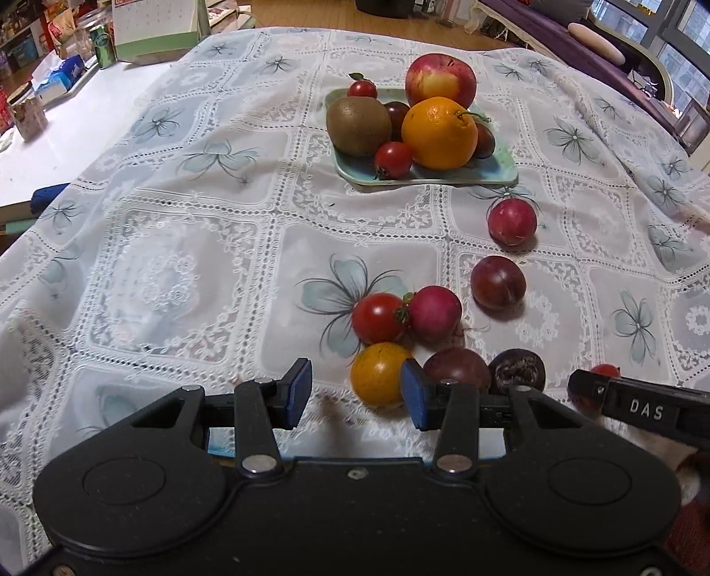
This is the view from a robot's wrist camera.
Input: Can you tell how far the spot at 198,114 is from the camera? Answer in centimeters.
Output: Close to 32.2 centimeters.
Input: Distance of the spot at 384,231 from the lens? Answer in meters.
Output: The depth is 0.255 meters.
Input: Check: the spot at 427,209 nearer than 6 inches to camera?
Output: Nope
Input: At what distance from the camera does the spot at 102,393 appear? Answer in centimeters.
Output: Somewhere near 15.1 centimeters.
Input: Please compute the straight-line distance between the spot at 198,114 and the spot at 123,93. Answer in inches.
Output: My estimate is 17.9 inches.
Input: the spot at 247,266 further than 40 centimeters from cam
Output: Nope
